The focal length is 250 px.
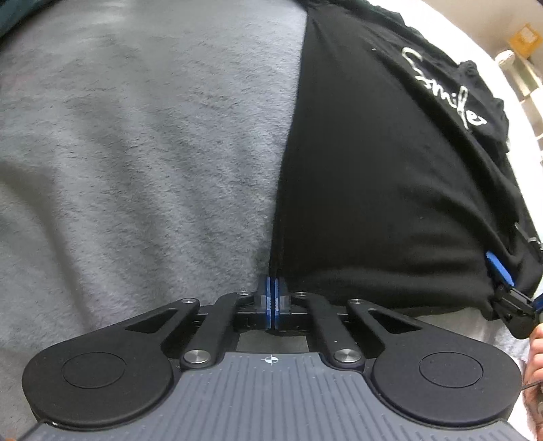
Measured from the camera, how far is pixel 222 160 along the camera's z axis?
16.3 centimetres

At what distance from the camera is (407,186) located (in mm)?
193

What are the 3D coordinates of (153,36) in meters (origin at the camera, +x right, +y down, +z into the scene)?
(-0.131, -0.196, 0.185)

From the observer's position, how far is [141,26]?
0.186 metres

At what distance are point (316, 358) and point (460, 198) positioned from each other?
0.778 feet

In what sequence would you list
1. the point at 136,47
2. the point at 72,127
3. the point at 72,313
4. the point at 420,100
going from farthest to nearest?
the point at 420,100, the point at 136,47, the point at 72,127, the point at 72,313

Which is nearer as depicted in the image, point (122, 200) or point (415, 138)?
point (122, 200)

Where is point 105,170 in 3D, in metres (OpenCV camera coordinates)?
(-0.118, -0.035, 0.139)

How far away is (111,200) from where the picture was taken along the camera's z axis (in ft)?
0.444

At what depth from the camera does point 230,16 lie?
220mm

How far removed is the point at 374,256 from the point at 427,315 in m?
0.080

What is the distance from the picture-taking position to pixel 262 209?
161 millimetres

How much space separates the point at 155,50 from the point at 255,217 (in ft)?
0.643

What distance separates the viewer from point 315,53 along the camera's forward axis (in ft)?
0.727

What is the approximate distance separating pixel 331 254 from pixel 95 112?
0.214 m

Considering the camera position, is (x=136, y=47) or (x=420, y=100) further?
(x=420, y=100)

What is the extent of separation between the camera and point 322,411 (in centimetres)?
4.3

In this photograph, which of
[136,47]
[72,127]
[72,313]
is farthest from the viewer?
[136,47]

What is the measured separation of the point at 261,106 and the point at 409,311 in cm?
20.1

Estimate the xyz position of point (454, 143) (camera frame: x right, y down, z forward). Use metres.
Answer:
(0.209, -0.093, 0.232)

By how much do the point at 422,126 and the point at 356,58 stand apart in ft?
0.349

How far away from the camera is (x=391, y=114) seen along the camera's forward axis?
21.6 centimetres

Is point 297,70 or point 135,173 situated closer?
point 135,173
